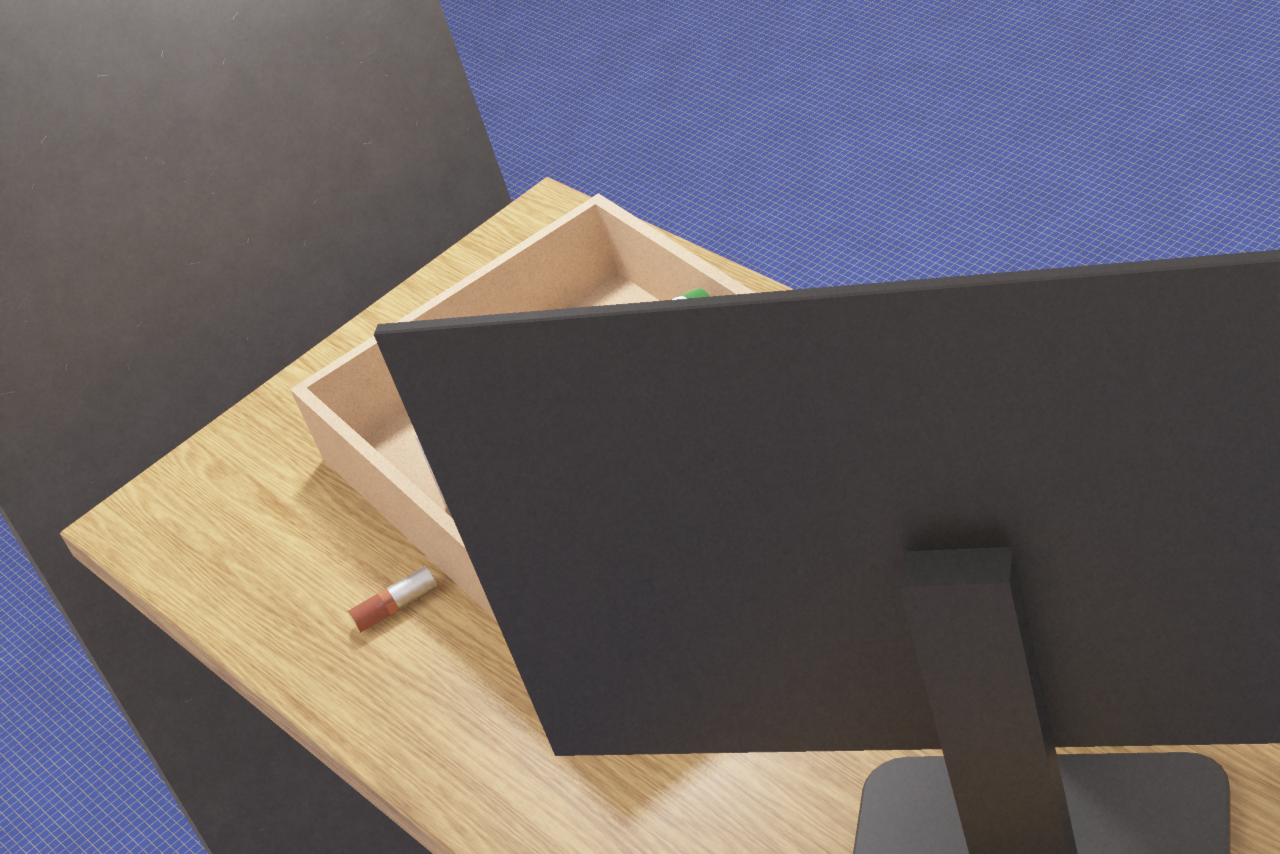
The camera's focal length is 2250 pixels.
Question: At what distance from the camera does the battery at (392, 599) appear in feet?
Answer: approximately 5.3ft

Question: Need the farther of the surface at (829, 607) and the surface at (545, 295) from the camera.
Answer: the surface at (545, 295)

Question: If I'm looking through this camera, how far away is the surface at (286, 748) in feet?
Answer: approximately 7.2ft

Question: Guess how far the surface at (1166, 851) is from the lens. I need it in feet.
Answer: approximately 4.3ft

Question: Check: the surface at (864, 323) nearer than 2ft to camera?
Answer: no

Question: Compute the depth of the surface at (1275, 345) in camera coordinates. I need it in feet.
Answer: approximately 3.3ft

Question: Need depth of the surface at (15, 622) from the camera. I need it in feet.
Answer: approximately 10.0ft

